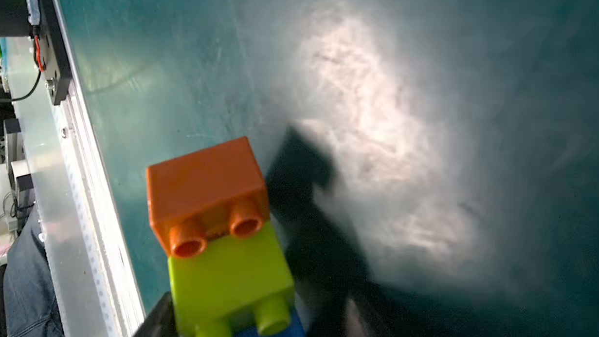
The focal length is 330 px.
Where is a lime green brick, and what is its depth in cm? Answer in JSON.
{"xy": [230, 285], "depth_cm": 8.3}
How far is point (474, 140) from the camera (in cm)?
6.7
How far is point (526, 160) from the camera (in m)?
0.061
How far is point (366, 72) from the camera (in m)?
0.082
